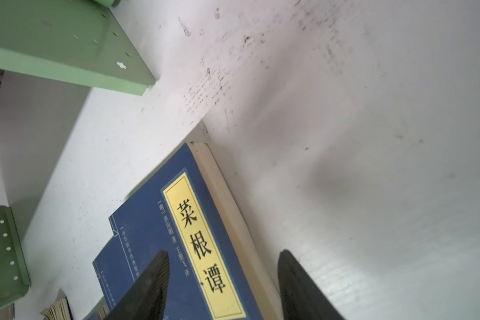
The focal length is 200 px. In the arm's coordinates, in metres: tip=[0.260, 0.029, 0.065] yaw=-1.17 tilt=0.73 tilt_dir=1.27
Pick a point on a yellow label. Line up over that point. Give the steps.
Yellow label: pixel (211, 273)
Spot straight below the gripper: (263, 221)
Error right in the picture: about -0.026 m
Error up in the picture: about -0.031 m
Picture right, in the arm's axes = (cos(yaw), sin(yaw)) = (cos(-1.17), sin(-1.17)) = (0.390, -0.921)
Picture up, in the arm's axes = (-sin(yaw), cos(yaw)) = (0.921, 0.390)
Move = error right * picture right + error up * picture up = -0.026 * (0.390, -0.921) + (-0.031) * (0.921, 0.390) = (-0.039, 0.012) m
Goal = tip + move = (0.260, 0.029) + (-0.039, 0.012) = (0.221, 0.041) m
Distance to move = sqrt((-0.039)^2 + 0.012^2) = 0.041 m
Already lined up (within 0.02 m)? 0.041 >= 0.02, so no
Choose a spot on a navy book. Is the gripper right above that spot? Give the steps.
Navy book: pixel (169, 218)
Spot straight below the gripper: (263, 221)
Error right in the picture: about -0.068 m
Error up in the picture: about -0.004 m
Picture right, in the arm's axes = (cos(yaw), sin(yaw)) = (cos(-1.17), sin(-1.17)) = (0.390, -0.921)
Picture up, in the arm's axes = (-sin(yaw), cos(yaw)) = (0.921, 0.390)
Move = error right * picture right + error up * picture up = -0.068 * (0.390, -0.921) + (-0.004) * (0.921, 0.390) = (-0.030, 0.061) m
Goal = tip + move = (0.260, 0.029) + (-0.030, 0.061) = (0.230, 0.090) m
Distance to move = sqrt((-0.030)^2 + 0.061^2) = 0.068 m
Lined up (within 0.02 m)? 0.068 >= 0.02, so no
